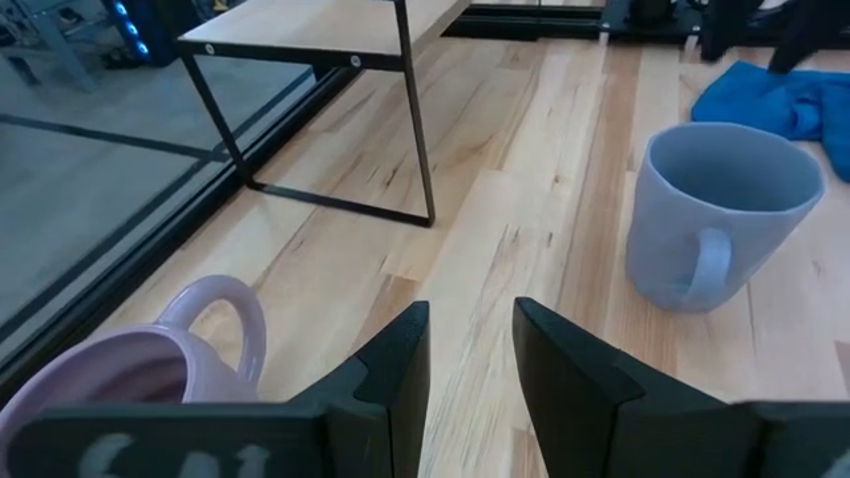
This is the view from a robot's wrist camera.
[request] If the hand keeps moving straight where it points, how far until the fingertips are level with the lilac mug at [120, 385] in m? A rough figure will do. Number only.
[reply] 0.07
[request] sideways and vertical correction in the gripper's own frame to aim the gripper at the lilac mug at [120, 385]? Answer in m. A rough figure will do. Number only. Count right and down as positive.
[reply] -0.15, 0.07
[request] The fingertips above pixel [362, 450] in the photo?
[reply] yes
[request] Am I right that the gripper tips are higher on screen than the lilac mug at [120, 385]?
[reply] yes
